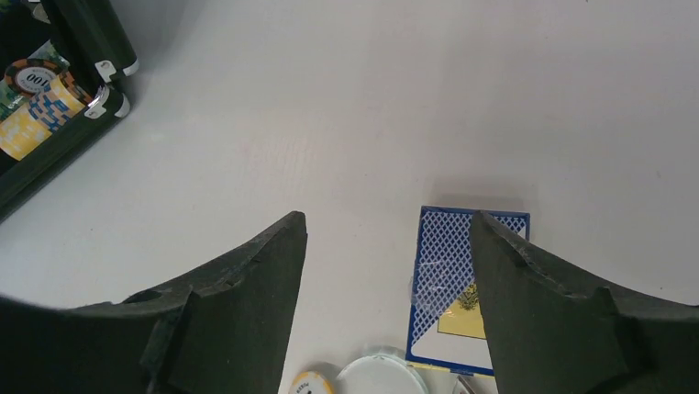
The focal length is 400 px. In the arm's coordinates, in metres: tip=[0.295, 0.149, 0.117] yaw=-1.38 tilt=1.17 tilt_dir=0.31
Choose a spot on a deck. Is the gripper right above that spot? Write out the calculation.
Deck: at (449, 256)
Spot straight below the gripper: (431, 242)
Offset right in the picture ≈ 0.010 m
Offset up in the picture ≈ -0.009 m
Picture right, in the arm's axes = (cos(yaw), sin(yaw)) = (cos(-1.38), sin(-1.38)) = (0.190, -0.982)
Picture up, in the arm's axes = (-sin(yaw), cos(yaw)) = (0.982, 0.190)
Move = offset right × picture right + offset up × picture up = 0.010 × (0.190, -0.982) + (-0.009) × (0.982, 0.190) = (-0.007, -0.012) m
Target = tip + move = (0.295, 0.149) + (-0.007, -0.012) = (0.288, 0.137) m
Distance to move = √((-0.007)² + (-0.012)²) = 0.014 m
Lined up (within 0.02 m)? 0.014 < 0.02, so yes
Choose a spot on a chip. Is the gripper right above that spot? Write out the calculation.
Chip: at (37, 78)
Spot straight below the gripper: (431, 242)
Offset right in the picture ≈ -0.330 m
Offset up in the picture ≈ 0.141 m
Picture right, in the arm's axes = (cos(yaw), sin(yaw)) = (cos(-1.38), sin(-1.38)) = (0.190, -0.982)
Picture up, in the arm's axes = (-sin(yaw), cos(yaw)) = (0.982, 0.190)
Move = offset right × picture right + offset up × picture up = -0.330 × (0.190, -0.982) + 0.141 × (0.982, 0.190) = (0.076, 0.351) m
Target = tip + move = (0.295, 0.149) + (0.076, 0.351) = (0.371, 0.500) m
Distance to move = √(0.076² + 0.351²) = 0.359 m
Lined up (within 0.02 m)? 0.359 ≥ 0.02, so no
